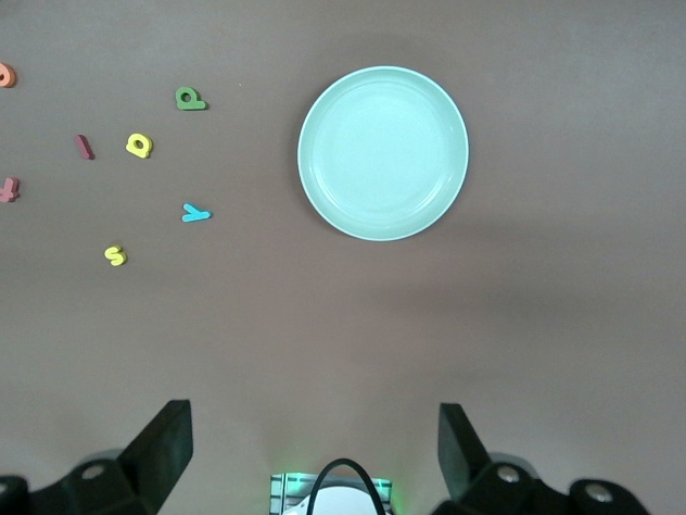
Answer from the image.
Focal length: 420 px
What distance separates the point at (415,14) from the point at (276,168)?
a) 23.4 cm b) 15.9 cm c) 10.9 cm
a
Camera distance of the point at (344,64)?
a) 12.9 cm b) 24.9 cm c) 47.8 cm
c
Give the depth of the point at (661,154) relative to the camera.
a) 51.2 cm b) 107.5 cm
a
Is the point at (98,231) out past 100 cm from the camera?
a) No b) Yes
a
